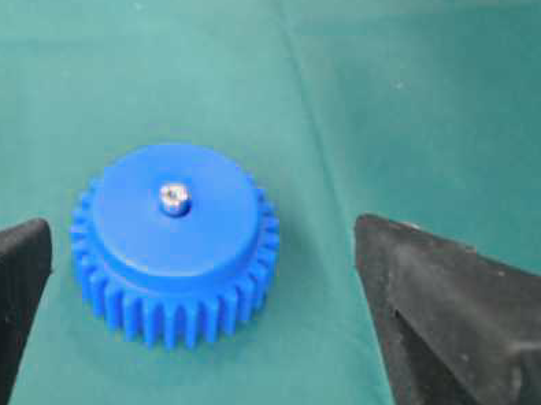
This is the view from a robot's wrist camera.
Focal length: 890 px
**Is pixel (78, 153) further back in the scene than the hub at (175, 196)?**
yes

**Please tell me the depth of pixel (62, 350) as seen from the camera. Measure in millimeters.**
around 376 millimeters

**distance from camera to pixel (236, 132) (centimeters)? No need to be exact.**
around 46 centimeters

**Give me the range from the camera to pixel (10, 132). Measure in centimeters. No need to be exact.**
around 44 centimeters

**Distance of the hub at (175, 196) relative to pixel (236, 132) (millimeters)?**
around 90 millimeters

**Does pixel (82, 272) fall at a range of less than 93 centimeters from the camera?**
yes

